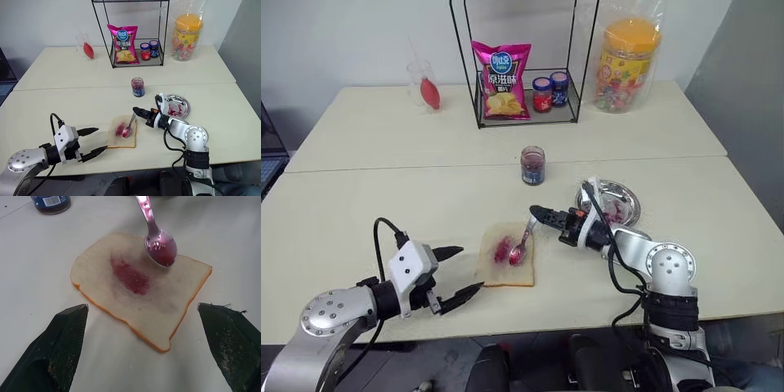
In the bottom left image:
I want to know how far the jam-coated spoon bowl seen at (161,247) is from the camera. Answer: 15.6 centimeters
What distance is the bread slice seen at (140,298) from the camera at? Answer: 15.7 centimeters
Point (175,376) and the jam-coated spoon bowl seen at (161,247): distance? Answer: 11.4 centimeters
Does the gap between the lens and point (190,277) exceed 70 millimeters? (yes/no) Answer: yes
